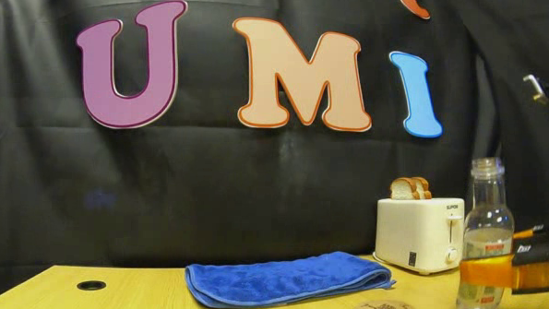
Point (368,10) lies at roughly 82.6cm from the camera.
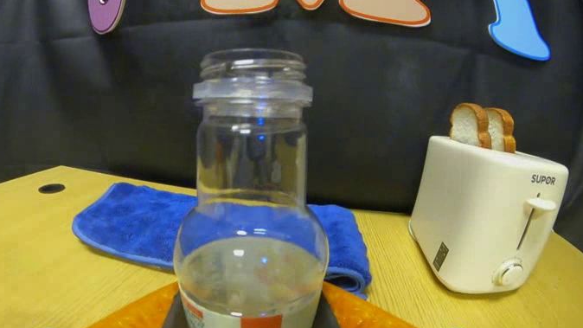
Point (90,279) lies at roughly 18.8cm from the camera.
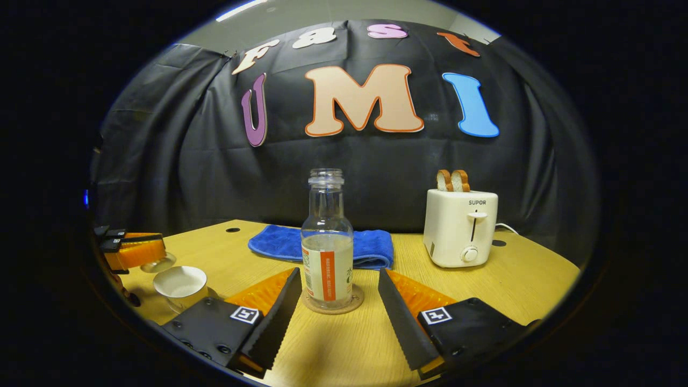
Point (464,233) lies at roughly 23.1cm from the camera.
